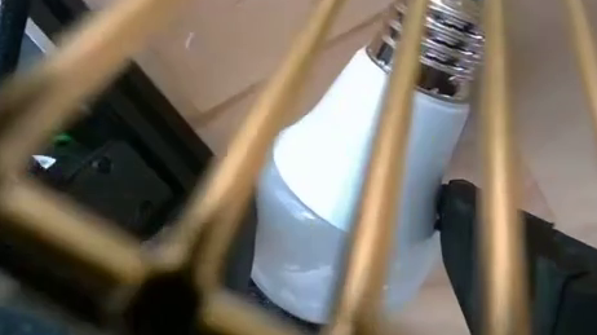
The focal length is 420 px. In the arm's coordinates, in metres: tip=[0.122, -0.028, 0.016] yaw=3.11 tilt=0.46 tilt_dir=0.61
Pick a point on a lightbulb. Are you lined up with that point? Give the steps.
Lightbulb: pixel (314, 170)
Where the gripper would land: (352, 197)
Offset right in the image ≈ -0.006 m
Offset up in the image ≈ 0.014 m
Image right, in the arm's axes = (cos(yaw), sin(yaw)) = (cos(3.11), sin(3.11)) = (-1.000, 0.032)
Image up, in the arm's axes = (-sin(yaw), cos(yaw)) = (-0.032, -1.000)
Move = offset right × image right + offset up × image up = -0.006 × (-1.000, 0.032) + 0.014 × (-0.032, -1.000) = (0.006, -0.014) m
New position = tip + move = (0.122, -0.028) + (0.006, -0.014) = (0.128, -0.042) m
Distance to move = √(0.006² + (-0.014)²) = 0.015 m
Lined up (within 0.02 m)? 0.015 < 0.02, so yes
